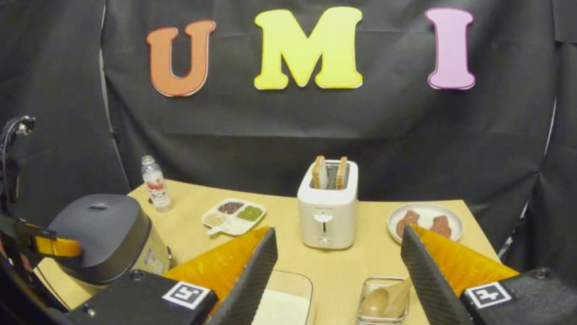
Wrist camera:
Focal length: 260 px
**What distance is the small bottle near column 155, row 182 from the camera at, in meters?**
The camera sees the small bottle near column 155, row 182 at a depth of 0.72 meters.

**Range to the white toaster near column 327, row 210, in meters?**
Seen from the camera, the white toaster near column 327, row 210 lies at a depth of 0.54 meters.

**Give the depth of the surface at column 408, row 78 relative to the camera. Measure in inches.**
The surface at column 408, row 78 has a depth from the camera of 30 inches.

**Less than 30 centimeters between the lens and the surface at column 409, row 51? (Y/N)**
N

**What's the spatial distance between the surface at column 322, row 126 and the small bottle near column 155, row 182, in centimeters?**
The distance from the surface at column 322, row 126 to the small bottle near column 155, row 182 is 60 centimeters.

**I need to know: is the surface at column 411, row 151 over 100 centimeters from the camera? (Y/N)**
N

